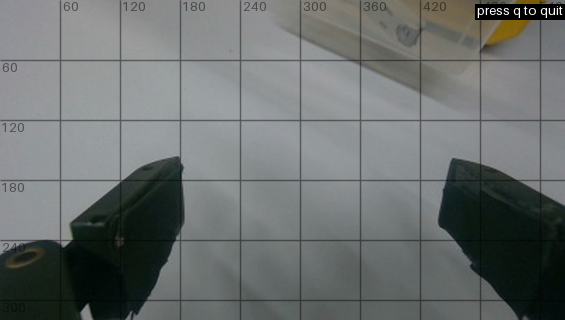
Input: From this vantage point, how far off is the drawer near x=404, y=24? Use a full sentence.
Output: In this image, the depth of the drawer near x=404, y=24 is roughly 0.153 m.
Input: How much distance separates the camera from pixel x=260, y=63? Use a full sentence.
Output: From the lens, pixel x=260, y=63 is about 0.189 m away.
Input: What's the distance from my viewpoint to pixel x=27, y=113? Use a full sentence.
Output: In camera coordinates, pixel x=27, y=113 has a depth of 0.157 m.
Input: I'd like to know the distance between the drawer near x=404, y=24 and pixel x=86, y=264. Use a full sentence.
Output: The actual distance between the drawer near x=404, y=24 and pixel x=86, y=264 is close to 0.164 m.
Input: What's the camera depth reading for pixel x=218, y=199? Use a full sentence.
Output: Pixel x=218, y=199 is at a depth of 0.136 m.
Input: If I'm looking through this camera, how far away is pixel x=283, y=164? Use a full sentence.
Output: In this image, the depth of pixel x=283, y=164 is roughly 0.148 m.
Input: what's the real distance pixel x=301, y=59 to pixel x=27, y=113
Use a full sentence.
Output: A string stretched from pixel x=301, y=59 to pixel x=27, y=113 would measure 0.156 m.
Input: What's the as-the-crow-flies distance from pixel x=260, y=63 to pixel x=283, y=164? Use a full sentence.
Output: The distance of pixel x=260, y=63 from pixel x=283, y=164 is about 0.076 m.
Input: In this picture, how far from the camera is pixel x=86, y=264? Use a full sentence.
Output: Relative to the camera, pixel x=86, y=264 sits at a depth of 0.061 m.
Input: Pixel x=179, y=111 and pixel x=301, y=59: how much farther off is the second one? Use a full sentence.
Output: Depth-wise, pixel x=301, y=59 exceeds pixel x=179, y=111 by 0.030 m.
